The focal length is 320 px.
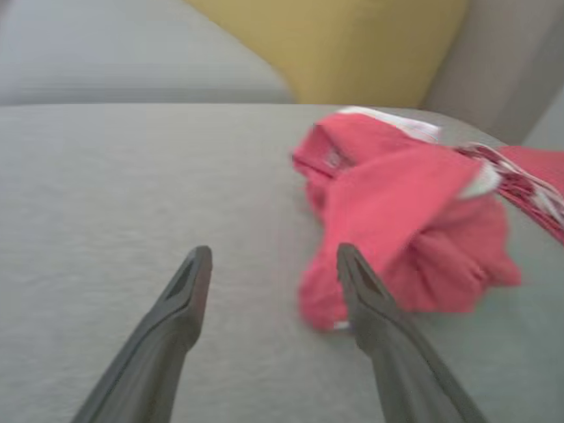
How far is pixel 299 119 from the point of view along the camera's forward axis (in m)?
0.430

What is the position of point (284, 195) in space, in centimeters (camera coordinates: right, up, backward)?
(0.2, 1.4, -28.1)

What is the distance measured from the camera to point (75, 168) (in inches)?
9.89

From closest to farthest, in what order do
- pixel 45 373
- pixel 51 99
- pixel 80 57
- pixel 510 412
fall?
pixel 45 373
pixel 510 412
pixel 51 99
pixel 80 57

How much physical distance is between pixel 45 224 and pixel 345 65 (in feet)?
2.015

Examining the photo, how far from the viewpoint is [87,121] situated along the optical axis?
1.046 feet

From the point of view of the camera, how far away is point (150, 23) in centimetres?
72.3

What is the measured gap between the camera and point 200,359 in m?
0.164

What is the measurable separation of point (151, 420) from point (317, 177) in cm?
20.9

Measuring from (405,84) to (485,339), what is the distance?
64.6 cm

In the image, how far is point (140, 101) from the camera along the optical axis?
1.730ft

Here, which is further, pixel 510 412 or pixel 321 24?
pixel 321 24

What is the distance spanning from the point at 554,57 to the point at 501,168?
0.505 m

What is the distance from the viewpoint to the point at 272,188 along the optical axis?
285 mm

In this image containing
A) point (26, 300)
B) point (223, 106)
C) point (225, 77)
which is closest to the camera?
point (26, 300)

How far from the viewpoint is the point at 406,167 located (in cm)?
20.5

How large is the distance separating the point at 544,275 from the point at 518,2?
2.035 feet

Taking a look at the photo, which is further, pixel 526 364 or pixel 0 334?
pixel 526 364

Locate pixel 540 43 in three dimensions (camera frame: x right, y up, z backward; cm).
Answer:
(50.6, 32.9, -62.8)

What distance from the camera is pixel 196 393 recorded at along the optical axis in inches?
6.01

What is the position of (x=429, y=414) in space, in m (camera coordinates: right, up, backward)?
(0.026, -0.036, -0.054)

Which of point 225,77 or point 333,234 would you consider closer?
point 333,234

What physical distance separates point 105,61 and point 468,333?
2.049 ft
